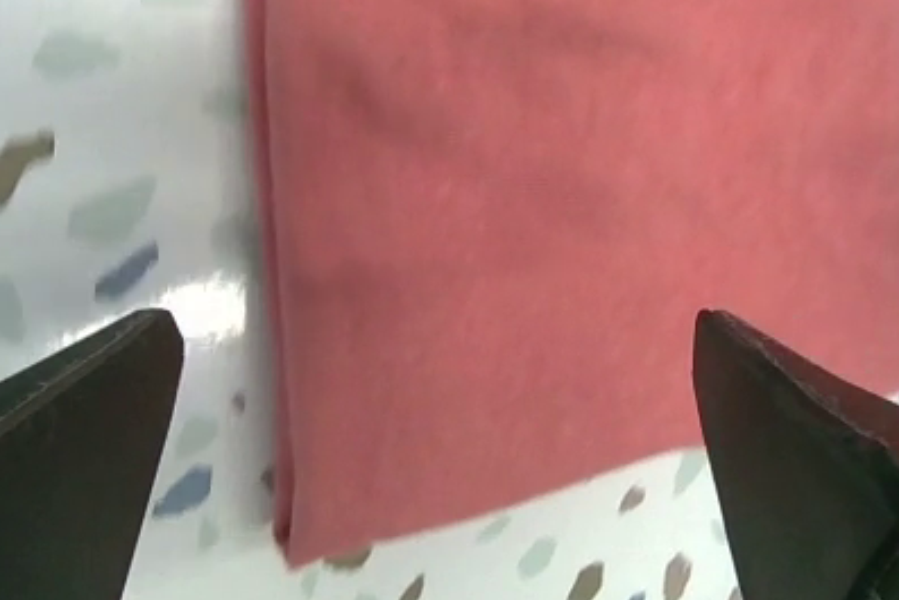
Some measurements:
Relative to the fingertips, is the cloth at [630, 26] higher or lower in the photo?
The cloth at [630, 26] is higher in the photo.
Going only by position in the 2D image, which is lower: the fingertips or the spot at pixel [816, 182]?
The fingertips are lower in the 2D image.
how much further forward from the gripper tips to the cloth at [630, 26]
About 11.0 centimeters, forward only.
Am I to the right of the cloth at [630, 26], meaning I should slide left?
no
